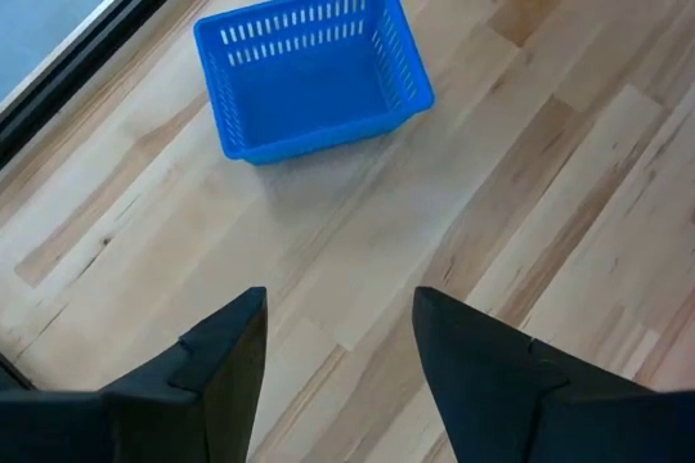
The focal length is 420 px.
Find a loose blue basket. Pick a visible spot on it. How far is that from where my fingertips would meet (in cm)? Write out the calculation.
Where the fingertips would meet: at (347, 308), depth ≈ 11.0 cm
Loose blue basket: at (308, 71), depth ≈ 35.6 cm
Forward = object depth - fingertip depth = 35.6 - 11.0 = 24.6 cm
Right of the fingertips ≈ -1.1 cm
Down from the fingertips ≈ -15.9 cm
Straight-line distance = √(forward² + right² + down²) = √(24.6² + (-1.1)² + (-15.9)²) = 29.3 cm
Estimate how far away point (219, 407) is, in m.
0.064
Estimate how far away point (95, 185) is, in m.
0.341
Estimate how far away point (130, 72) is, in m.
0.359
